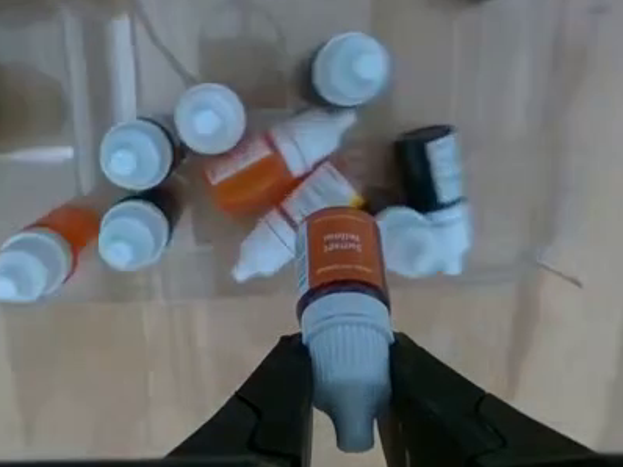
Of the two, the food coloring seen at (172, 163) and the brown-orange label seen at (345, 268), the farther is the food coloring.
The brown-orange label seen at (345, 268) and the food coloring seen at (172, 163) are 8.5 cm apart.
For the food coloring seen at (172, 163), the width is 2.2 cm.
